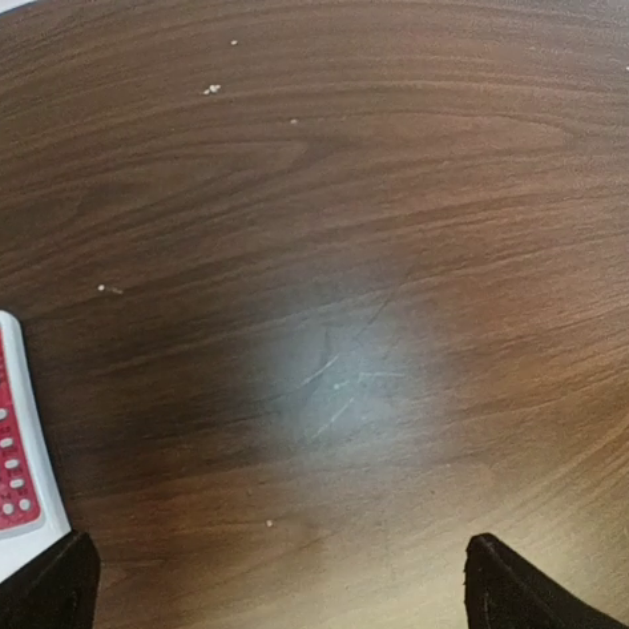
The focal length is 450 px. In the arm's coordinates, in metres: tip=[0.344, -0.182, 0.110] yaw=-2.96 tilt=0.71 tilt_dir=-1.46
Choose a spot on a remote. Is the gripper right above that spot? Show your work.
Remote: at (3, 479)
Going straight down, the gripper lands at: (268, 512)
Error right in the picture ≈ -0.122 m
Error up in the picture ≈ 0.007 m
Picture right, in the arm's axes = (cos(yaw), sin(yaw)) = (cos(-2.96), sin(-2.96)) = (-0.984, -0.181)
Picture up, in the arm's axes = (-sin(yaw), cos(yaw)) = (0.181, -0.984)
Move = error right × picture right + error up × picture up = -0.122 × (-0.984, -0.181) + 0.007 × (0.181, -0.984) = (0.121, 0.015) m
Goal = tip + move = (0.344, -0.182) + (0.121, 0.015) = (0.465, -0.167) m
Distance to move = √(0.121² + 0.015²) = 0.122 m
Lined up (within 0.02 m)? 0.122 ≥ 0.02, so no
